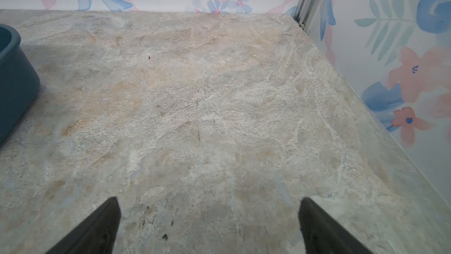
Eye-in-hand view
How should I move, left or right, to get my gripper in line with the dark teal storage bin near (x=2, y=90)?
Answer:
left
Would a 0.05 meters advance of the TCP along its approach vector fall short of the dark teal storage bin?
Answer:
yes
